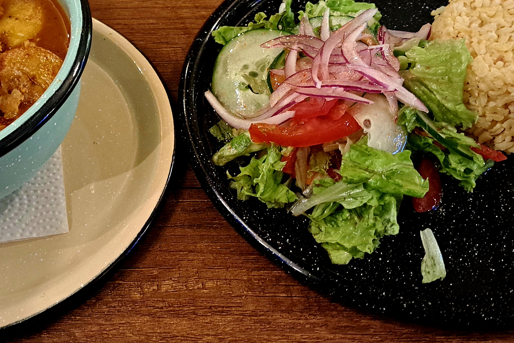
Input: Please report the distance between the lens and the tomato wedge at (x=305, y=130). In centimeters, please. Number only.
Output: 39.6
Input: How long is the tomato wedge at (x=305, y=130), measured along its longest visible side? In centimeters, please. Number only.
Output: 6.0
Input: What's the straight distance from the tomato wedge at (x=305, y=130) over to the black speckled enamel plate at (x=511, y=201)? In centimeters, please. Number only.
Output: 11.9
